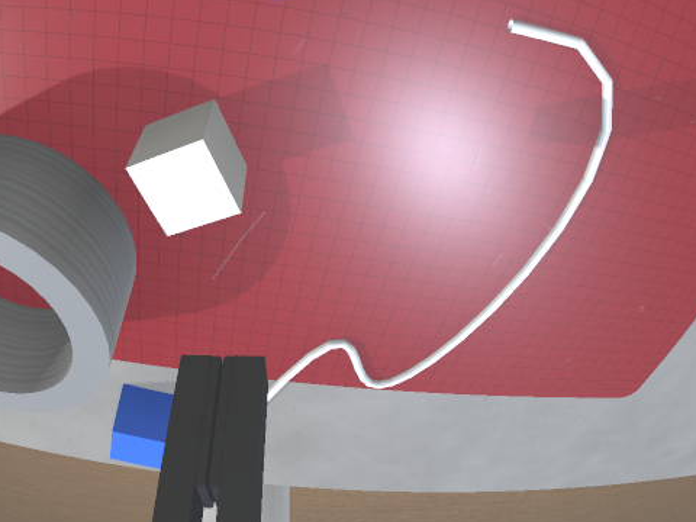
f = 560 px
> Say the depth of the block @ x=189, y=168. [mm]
Somewhere near 156 mm.
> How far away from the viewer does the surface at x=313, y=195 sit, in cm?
Roughly 20 cm.
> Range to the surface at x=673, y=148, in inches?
It's roughly 8 in from the lens.
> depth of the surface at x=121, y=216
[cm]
Its depth is about 19 cm.
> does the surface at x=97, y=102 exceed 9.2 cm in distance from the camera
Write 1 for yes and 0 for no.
1
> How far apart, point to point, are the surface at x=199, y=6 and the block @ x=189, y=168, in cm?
roughly 5 cm
